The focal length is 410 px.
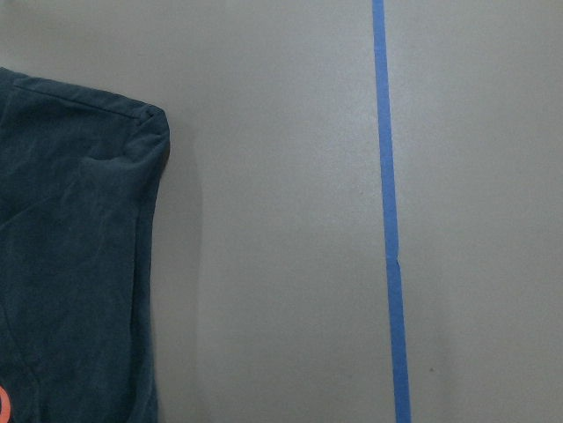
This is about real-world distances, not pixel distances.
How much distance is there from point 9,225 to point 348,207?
27.4 centimetres

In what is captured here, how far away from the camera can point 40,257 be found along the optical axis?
31.7 centimetres

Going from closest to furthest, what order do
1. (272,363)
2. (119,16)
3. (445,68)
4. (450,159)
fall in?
(272,363) → (450,159) → (445,68) → (119,16)

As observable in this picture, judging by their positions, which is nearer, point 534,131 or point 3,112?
point 534,131

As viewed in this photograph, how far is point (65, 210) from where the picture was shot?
0.328 m

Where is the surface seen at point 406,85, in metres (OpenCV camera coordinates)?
(0.104, -0.103, 0.339)

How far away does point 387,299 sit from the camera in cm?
29.0

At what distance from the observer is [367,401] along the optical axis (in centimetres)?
27.2

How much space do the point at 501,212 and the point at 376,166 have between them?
3.84 inches

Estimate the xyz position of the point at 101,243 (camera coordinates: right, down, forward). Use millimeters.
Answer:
(-136, 25, 306)

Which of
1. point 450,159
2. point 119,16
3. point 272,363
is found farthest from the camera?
point 119,16

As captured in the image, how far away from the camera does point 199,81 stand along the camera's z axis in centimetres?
35.7

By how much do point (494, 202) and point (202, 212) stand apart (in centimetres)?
22.3

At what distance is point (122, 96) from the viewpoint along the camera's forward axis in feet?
1.163

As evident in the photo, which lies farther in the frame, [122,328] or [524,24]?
[524,24]

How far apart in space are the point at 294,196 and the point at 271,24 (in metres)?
0.166

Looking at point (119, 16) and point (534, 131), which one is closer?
point (534, 131)

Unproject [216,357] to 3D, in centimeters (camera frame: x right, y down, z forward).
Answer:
(-4.7, 10.4, 28.8)

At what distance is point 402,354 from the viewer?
27.9 cm

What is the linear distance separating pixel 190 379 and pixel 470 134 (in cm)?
28.1

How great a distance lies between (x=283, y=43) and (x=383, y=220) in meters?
0.181

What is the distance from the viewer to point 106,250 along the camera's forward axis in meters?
0.303

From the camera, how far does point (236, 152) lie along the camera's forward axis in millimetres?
334
